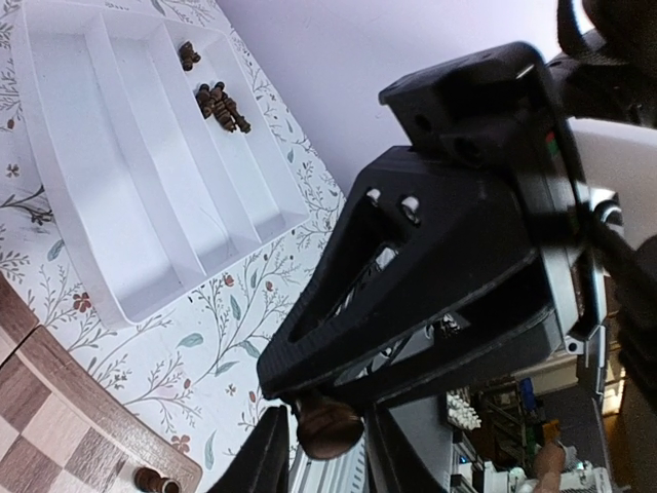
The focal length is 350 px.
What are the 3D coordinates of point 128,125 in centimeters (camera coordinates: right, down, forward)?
(-15.7, -9.2, 23.9)

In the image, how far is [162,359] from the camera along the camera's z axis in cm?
22.8

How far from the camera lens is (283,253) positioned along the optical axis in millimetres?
402

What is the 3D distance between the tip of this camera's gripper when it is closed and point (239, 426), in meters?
0.211

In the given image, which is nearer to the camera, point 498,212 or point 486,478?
point 498,212

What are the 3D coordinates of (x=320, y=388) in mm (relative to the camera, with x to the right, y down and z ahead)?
(-1, 40, 90)

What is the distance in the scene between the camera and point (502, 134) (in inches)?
2.48

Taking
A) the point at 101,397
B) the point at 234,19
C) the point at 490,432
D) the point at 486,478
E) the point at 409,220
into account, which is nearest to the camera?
the point at 409,220

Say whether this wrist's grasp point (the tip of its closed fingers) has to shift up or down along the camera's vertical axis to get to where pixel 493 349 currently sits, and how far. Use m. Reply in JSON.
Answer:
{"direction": "up", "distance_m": 0.024}

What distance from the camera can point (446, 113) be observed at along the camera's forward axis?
0.078m

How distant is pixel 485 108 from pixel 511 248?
0.106 ft

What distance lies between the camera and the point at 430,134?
0.297 ft

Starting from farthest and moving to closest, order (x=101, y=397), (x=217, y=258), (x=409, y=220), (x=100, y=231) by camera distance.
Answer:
(x=217, y=258) > (x=100, y=231) > (x=101, y=397) > (x=409, y=220)

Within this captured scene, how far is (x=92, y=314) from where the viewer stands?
19.4 centimetres

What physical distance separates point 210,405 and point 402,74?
1.715 ft

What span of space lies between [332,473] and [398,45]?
595 millimetres

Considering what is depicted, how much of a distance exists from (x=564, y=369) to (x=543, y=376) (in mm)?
230

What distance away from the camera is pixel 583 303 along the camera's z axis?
0.094 meters

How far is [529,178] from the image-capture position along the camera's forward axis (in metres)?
0.066

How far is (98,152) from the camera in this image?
228 mm

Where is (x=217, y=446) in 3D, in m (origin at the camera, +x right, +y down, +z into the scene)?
(-0.086, 0.161, 0.236)

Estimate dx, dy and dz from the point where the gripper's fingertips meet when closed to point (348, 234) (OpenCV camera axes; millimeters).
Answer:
(7, -54, 16)

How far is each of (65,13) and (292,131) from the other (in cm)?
36.9

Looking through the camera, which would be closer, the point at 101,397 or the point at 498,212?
the point at 498,212

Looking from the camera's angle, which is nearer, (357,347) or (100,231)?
(357,347)

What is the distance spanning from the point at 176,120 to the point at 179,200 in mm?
89

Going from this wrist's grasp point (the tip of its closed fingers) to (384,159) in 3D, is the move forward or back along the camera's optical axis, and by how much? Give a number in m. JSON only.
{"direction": "forward", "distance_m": 0.020}
